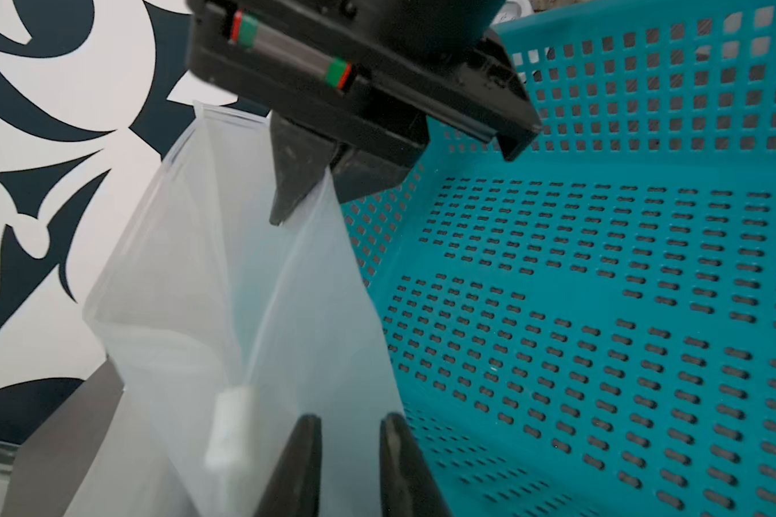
jaw tip to the teal perforated basket at (629,293) distance (centimeters):
21.1
